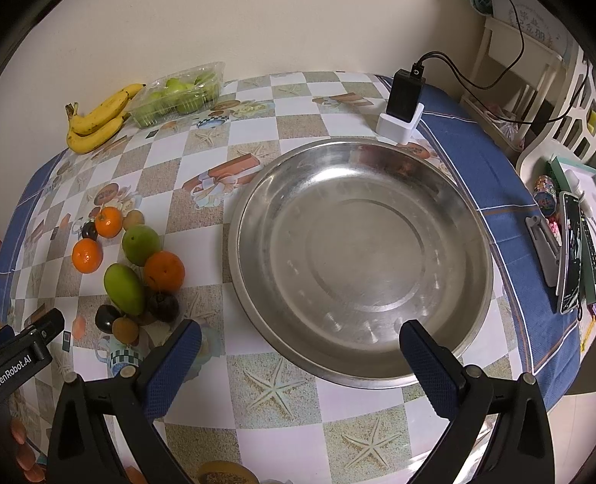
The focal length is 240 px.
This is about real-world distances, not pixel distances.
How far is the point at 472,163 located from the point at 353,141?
219 millimetres

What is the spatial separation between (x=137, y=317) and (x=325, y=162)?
0.250 metres

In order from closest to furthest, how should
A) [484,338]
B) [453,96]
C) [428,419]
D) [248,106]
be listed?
[428,419], [484,338], [248,106], [453,96]

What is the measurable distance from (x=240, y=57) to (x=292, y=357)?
20.69 inches

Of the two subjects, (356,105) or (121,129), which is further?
(121,129)

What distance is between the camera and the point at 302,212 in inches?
8.92

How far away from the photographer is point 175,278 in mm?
176

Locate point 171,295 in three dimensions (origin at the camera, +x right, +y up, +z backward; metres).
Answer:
(-0.106, -0.044, -0.172)

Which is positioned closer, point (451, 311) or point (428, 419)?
point (428, 419)

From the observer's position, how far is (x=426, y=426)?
126mm

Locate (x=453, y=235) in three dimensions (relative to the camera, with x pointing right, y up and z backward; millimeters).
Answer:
(160, 8, -203)

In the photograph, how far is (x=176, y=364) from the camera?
0.245 ft

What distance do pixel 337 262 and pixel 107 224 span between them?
25.4 cm

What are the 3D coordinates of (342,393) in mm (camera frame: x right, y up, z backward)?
(34, -115, -148)

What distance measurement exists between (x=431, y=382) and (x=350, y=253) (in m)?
0.146

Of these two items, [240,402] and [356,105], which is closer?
[240,402]

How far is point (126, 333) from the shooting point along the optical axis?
0.153 metres

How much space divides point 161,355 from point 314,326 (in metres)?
0.126

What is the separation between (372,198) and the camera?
0.235m

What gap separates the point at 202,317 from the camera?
179mm

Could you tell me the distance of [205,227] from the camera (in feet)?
0.728

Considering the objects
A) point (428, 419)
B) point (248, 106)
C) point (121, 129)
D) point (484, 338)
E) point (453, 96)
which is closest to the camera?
point (428, 419)

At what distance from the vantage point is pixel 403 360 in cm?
14.3
